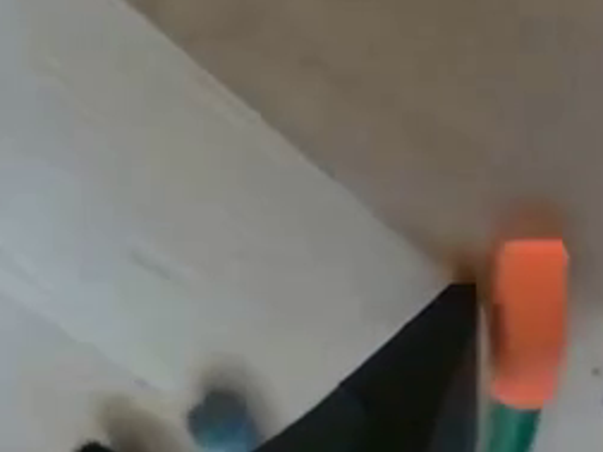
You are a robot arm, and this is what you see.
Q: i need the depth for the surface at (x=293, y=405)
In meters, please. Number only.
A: 0.126
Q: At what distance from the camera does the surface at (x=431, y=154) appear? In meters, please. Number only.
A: 0.099
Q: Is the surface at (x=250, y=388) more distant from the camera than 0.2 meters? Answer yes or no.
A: No.
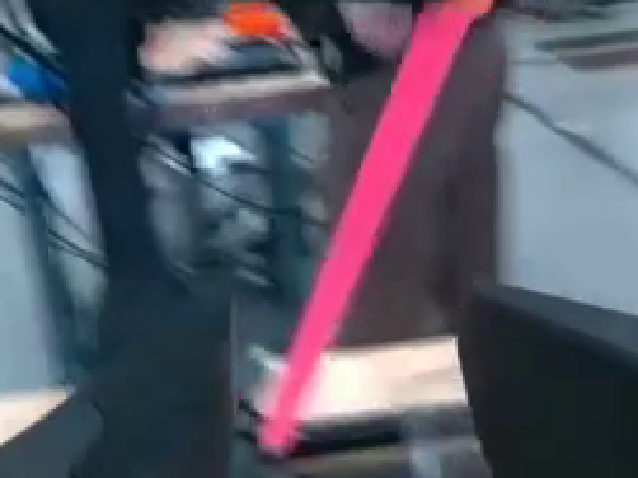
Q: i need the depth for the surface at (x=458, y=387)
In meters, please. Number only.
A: 0.679
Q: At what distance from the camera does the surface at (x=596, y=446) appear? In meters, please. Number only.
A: 0.080
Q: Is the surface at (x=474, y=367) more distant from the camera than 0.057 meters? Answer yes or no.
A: Yes.
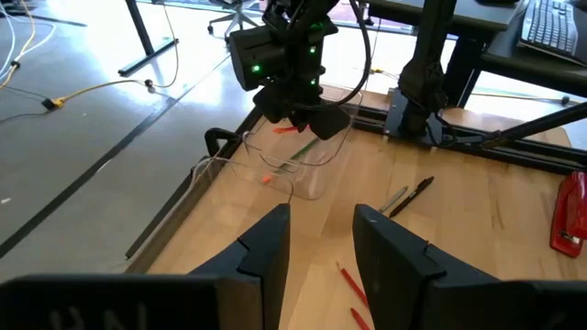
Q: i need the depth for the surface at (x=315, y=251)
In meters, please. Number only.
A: 0.498
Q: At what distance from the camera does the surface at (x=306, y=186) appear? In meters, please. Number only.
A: 0.595
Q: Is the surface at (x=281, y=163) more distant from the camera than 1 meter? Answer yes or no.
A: No.
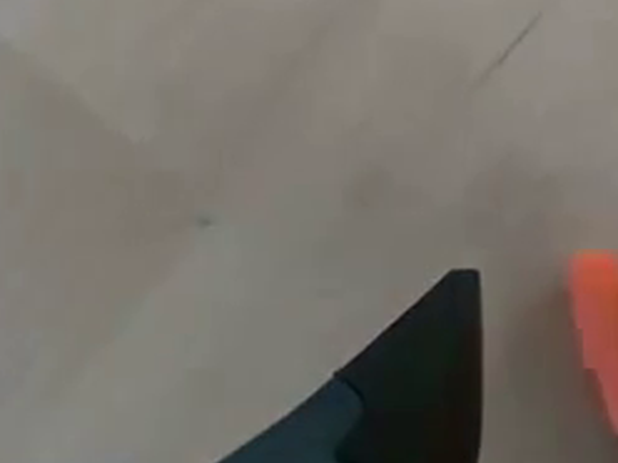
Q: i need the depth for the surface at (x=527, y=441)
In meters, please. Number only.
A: 0.113
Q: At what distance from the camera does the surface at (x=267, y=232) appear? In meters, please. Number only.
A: 0.121
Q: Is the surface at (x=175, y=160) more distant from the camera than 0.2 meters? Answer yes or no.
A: No.
